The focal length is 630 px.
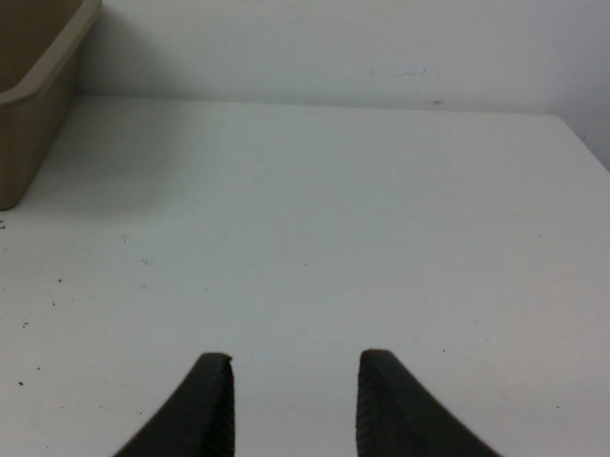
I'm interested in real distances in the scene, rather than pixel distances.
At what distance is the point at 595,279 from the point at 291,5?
0.326m

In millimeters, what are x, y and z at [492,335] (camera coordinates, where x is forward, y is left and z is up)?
(359, -105, -60)

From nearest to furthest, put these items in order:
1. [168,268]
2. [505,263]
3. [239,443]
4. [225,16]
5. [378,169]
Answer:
[239,443] → [168,268] → [505,263] → [378,169] → [225,16]

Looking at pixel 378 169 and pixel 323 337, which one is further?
pixel 378 169

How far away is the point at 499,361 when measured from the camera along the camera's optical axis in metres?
0.343

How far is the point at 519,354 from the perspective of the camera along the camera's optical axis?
1.144 ft

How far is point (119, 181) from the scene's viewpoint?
1.496 ft

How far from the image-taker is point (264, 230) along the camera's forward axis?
0.421 m

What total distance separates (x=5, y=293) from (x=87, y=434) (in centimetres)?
11.4

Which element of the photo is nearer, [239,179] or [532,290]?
[532,290]

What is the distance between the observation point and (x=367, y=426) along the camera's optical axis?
10.6cm

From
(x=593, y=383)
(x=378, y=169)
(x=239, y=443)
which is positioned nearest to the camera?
(x=239, y=443)

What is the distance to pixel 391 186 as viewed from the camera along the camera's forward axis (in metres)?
0.483

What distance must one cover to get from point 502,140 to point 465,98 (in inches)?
2.54

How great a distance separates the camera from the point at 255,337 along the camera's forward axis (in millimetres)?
340

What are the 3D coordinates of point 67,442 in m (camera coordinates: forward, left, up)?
(0.276, 0.106, -0.096)

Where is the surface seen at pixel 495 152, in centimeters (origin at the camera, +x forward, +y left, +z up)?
(54.5, -16.2, 6.5)

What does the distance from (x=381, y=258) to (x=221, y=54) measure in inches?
10.44

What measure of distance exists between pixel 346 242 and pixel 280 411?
0.146 metres

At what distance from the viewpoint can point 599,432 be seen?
0.311m

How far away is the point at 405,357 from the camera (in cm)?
33.9

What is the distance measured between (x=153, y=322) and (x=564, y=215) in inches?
12.18

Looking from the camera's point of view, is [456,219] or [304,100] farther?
[304,100]
